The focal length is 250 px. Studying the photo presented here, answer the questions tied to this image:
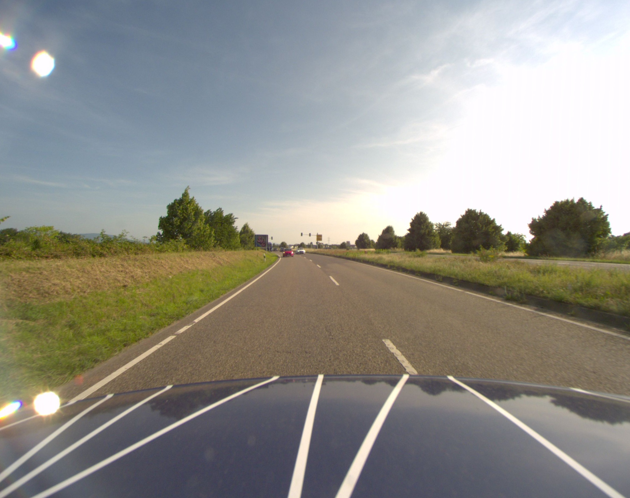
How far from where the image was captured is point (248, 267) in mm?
18347

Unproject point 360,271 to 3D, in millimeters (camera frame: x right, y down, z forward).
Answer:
(2833, 1410, 15485)

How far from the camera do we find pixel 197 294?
865cm

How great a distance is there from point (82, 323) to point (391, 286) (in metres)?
8.86

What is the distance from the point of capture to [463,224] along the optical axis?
41328mm

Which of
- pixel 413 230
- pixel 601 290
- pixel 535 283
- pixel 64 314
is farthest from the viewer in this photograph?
pixel 413 230

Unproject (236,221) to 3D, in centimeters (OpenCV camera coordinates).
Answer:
(-946, -334, 3053)

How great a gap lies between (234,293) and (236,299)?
1.26 meters

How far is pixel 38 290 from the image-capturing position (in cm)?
498

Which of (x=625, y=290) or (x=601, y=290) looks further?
(x=601, y=290)

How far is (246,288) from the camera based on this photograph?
10672mm

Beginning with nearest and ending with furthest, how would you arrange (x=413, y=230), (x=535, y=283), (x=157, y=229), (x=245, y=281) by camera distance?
1. (x=535, y=283)
2. (x=245, y=281)
3. (x=157, y=229)
4. (x=413, y=230)

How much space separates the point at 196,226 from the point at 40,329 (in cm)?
1591

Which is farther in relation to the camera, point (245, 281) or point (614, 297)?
point (245, 281)

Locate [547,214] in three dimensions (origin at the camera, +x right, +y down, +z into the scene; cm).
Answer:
(2563, -375, 2712)

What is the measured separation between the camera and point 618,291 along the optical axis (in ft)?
17.7

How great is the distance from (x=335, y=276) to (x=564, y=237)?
2537 cm

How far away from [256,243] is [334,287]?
39.2 metres

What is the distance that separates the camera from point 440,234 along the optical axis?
208ft

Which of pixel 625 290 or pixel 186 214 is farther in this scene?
pixel 186 214

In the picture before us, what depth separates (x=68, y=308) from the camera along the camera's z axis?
16.2 ft

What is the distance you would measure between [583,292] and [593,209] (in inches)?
1166

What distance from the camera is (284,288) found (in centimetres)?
1032
